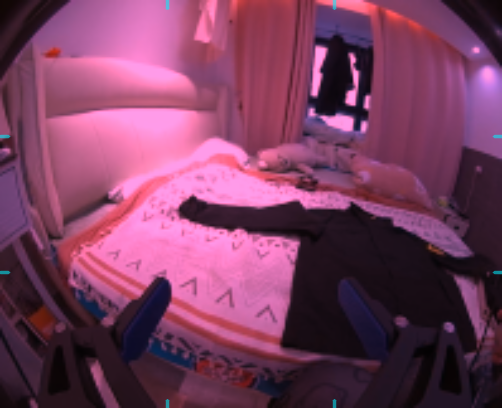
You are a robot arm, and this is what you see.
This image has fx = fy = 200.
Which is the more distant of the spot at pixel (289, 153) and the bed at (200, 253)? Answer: spot at pixel (289, 153)
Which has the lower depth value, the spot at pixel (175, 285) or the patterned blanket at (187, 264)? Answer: spot at pixel (175, 285)
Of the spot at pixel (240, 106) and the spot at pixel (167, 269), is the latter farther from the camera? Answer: No.
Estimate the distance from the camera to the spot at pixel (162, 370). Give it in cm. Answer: 46.6
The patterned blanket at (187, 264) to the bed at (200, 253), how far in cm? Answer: 4.7
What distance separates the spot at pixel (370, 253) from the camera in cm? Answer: 48.8
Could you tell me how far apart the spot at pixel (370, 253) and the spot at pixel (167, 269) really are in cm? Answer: 53.8
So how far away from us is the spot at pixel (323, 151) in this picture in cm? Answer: 168.7
